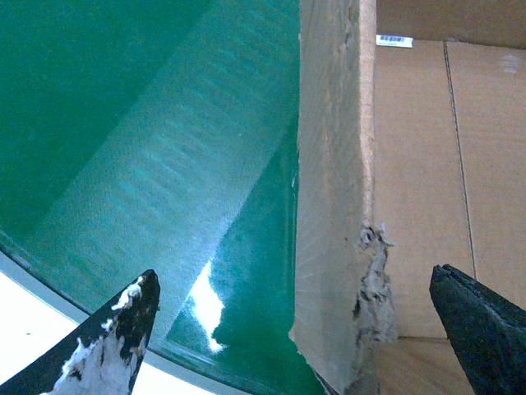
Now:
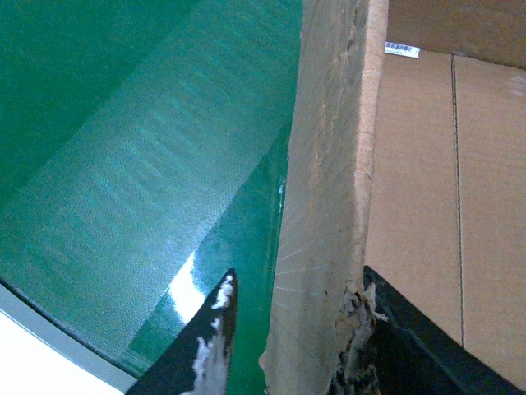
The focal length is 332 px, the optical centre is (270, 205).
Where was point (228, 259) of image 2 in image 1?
[251, 249]
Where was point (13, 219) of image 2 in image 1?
[52, 228]
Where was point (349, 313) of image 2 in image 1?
[366, 244]
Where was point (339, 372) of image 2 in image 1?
[362, 290]
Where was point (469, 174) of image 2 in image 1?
[471, 151]
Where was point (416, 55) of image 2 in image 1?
[409, 45]
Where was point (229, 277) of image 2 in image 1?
on the gripper
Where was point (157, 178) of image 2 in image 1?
[178, 181]
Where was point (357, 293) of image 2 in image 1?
[370, 227]
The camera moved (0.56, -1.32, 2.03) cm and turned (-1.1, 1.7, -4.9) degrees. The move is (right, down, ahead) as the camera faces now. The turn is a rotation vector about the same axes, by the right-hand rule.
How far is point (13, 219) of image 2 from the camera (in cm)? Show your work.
In image 1: (52, 228)
Lens distortion: small
Without the rotation = (52, 228) rotated by (1.1, -1.7, 4.9) degrees = (37, 203)
Parallax in x = 37 − 13 = 24 px
Pixels from centre = 37 − 270 = -233 px
Depth = (focal length × move right − pixels from centre × move ahead) ÷ parallax = (332 × 0.56 − (-233) × 2.03) ÷ 24 = (185.92 − (-472.99)) ÷ 24 = 658.91 ÷ 24 = 27.5 cm
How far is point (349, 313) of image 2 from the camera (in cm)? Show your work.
In image 1: (366, 244)
Lens distortion: small
Without the rotation = (366, 244) rotated by (1.1, -1.7, 4.9) degrees = (352, 245)
Parallax in y = 245 − 313 = -68 px
Pixels from centre = 245 − 205 = 40 px
Depth = (focal length × move down − pixels from centre × move ahead) ÷ parallax = (332 × (-1.32) − 40 × 2.03) ÷ (-68) = (-438.24 − 81.2) ÷ (-68) = -519.44 ÷ (-68) = 7.6 cm
